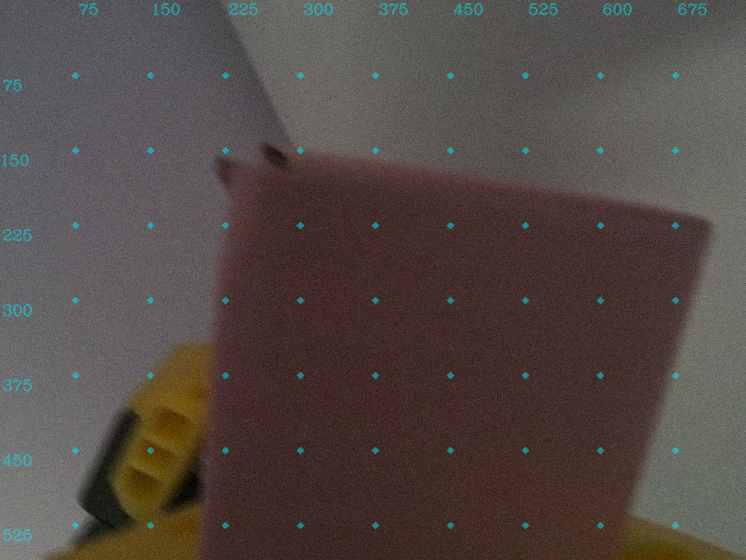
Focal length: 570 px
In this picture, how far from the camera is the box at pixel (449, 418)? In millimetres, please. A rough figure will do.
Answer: 54
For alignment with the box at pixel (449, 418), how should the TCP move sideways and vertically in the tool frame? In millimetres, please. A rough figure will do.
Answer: 7 to the right / 39 up
